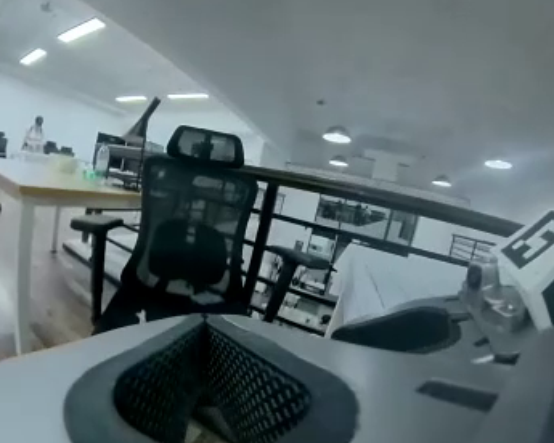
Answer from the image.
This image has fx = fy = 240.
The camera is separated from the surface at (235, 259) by 3 feet.
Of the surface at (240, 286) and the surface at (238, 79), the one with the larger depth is the surface at (238, 79).
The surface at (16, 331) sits 2 feet from the camera.
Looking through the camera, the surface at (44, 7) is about 5 feet away.
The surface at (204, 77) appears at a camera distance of 9 feet.
